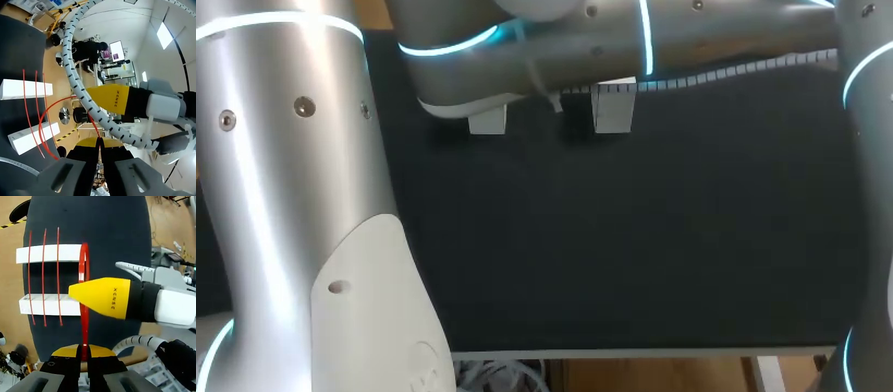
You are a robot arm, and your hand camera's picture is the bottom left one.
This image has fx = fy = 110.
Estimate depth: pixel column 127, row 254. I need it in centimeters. Roughly 53.2 centimeters
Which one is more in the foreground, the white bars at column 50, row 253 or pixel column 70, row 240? The white bars at column 50, row 253
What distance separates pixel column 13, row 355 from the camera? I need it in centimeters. Roughly 105.9 centimeters
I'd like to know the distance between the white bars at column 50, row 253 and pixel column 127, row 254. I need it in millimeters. Roughly 382 millimeters
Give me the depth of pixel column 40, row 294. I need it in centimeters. Roughly 46.5 centimeters
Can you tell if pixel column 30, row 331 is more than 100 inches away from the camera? No
